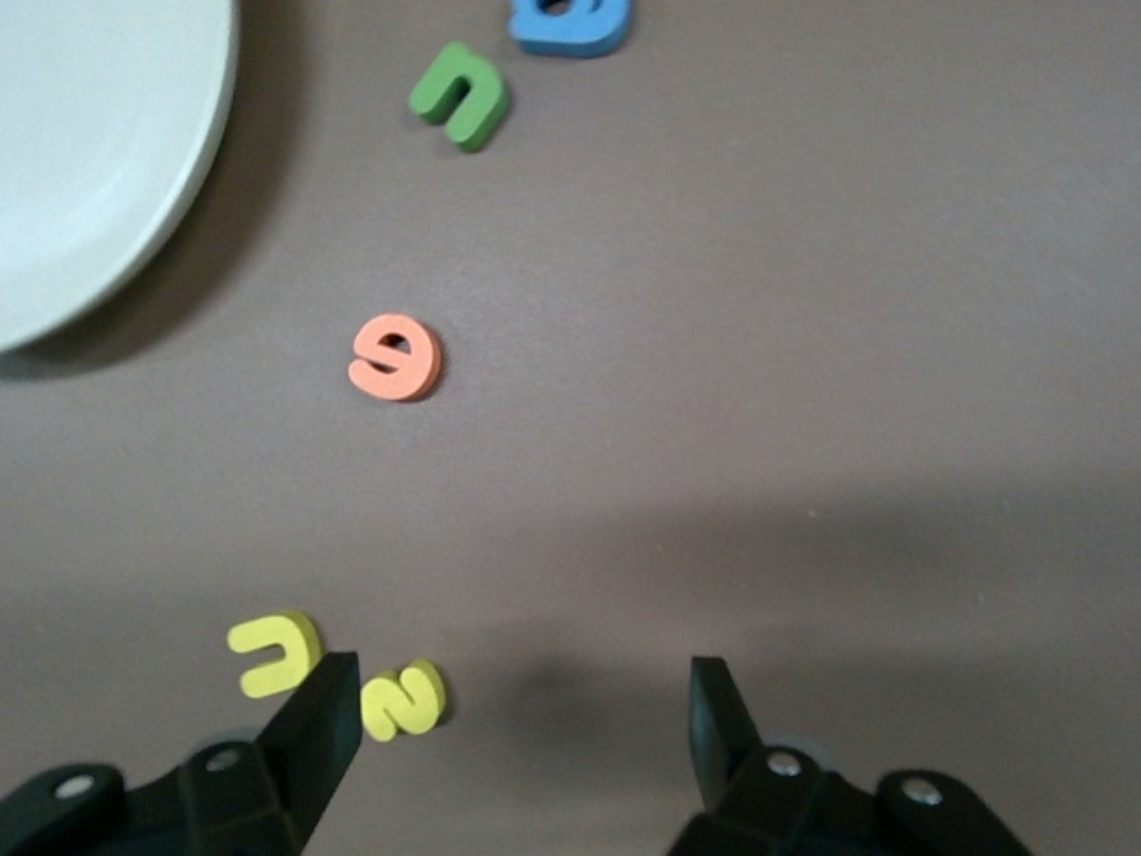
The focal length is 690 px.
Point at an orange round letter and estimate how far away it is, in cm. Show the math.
Location: (396, 357)
Endpoints: (355, 357), (441, 357)
Size in the image = 441 - 355 = 86 px
Actual size ≈ 2.6 cm
Distance = focal length * actual size / size in the image = 690 * 2.6 / 86 = 20.9 cm
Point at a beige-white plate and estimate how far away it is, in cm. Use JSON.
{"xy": [90, 143], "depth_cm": 22.0}
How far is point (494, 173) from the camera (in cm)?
21.1
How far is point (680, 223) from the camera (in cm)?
20.5
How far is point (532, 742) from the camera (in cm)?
21.0
